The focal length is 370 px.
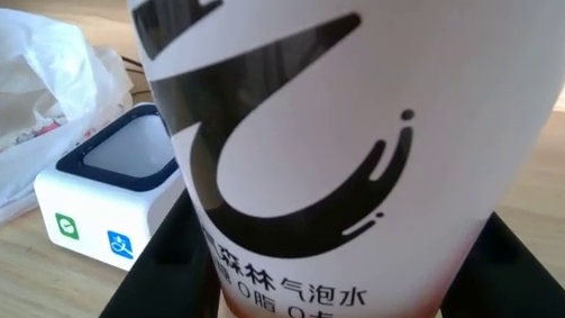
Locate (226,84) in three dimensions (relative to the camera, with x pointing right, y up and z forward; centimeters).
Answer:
(-0.8, 1.0, 5.2)

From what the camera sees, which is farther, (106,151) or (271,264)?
(106,151)

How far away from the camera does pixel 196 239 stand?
0.087 metres

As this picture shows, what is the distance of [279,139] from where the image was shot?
2.14 inches

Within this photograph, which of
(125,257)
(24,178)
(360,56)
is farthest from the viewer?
(24,178)

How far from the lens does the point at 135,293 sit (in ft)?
0.238

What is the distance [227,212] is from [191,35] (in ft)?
0.100

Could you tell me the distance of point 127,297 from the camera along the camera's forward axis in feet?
0.236

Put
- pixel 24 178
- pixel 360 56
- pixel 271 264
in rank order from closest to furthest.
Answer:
pixel 360 56 < pixel 271 264 < pixel 24 178

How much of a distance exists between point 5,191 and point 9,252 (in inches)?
2.12

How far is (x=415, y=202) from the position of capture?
5.8 cm

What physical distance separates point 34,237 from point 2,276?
0.036 meters

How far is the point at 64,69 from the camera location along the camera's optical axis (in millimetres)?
427

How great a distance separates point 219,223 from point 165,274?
0.019m

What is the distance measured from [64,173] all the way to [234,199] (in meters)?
0.212

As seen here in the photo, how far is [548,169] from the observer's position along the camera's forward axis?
0.344 m

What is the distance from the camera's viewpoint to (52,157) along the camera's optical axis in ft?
1.022

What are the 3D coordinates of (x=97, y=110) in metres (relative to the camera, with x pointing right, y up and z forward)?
(-0.175, 0.045, 0.357)

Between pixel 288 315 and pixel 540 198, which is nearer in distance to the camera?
pixel 288 315

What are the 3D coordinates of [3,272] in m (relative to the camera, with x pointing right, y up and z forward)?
(-0.178, -0.073, 0.241)

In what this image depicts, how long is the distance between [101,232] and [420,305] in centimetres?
20.1

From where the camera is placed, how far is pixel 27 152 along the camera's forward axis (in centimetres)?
31.0

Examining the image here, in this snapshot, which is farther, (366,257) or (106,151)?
(106,151)
